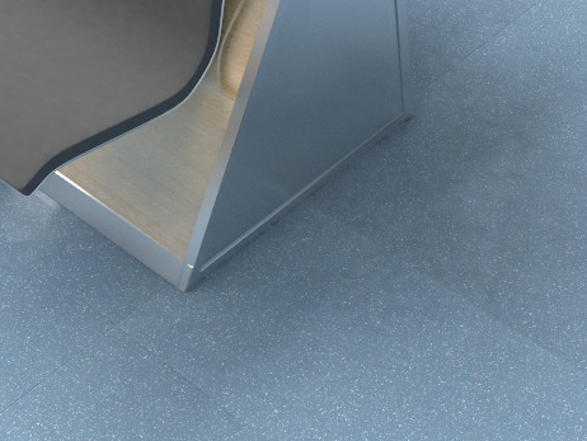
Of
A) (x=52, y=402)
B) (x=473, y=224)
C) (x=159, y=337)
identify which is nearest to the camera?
(x=52, y=402)

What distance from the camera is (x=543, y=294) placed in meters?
2.14

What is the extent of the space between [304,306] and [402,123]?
588 mm

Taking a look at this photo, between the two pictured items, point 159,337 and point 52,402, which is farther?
point 159,337

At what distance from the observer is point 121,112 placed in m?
1.79

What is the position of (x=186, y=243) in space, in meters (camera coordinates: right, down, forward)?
(-0.19, 0.04, 2.02)

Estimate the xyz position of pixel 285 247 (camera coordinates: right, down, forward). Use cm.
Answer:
(-2, 5, 216)

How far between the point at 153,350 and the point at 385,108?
755 mm

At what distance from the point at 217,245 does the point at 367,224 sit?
0.33 metres

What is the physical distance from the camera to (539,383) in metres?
1.99

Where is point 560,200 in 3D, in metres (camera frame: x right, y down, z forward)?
(0.54, -0.04, 2.34)

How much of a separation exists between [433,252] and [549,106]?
0.57 metres

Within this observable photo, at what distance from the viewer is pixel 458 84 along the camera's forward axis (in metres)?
2.59

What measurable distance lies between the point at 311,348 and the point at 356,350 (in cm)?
8

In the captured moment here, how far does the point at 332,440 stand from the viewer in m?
1.86

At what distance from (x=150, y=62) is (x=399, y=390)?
0.70 m

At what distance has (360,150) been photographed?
2357 mm

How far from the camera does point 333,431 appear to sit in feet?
6.12

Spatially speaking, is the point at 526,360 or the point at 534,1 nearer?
the point at 526,360

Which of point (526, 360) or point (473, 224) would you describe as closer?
point (526, 360)

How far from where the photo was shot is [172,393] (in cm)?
189

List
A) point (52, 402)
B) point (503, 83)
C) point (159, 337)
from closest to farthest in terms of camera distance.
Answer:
1. point (52, 402)
2. point (159, 337)
3. point (503, 83)

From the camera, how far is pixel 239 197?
204 centimetres
